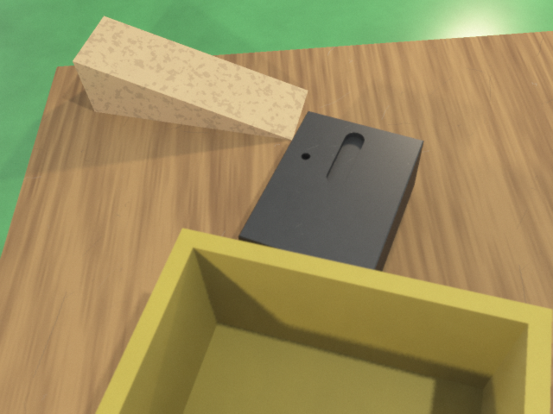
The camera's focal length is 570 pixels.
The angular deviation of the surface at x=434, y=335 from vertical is 0 deg.
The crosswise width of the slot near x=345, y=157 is 1 cm.
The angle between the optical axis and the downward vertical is 36 deg.
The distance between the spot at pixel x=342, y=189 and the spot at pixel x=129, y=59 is 16 cm.
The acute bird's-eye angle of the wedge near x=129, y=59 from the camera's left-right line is 14 deg.
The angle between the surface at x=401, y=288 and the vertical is 90 deg.
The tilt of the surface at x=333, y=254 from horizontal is 0 deg.
